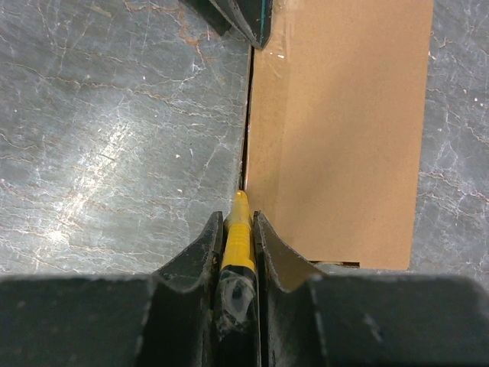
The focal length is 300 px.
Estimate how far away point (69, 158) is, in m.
0.215
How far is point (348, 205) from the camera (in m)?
0.213
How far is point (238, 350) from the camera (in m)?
0.074
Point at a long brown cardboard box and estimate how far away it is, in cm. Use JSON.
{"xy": [340, 73], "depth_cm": 20.8}
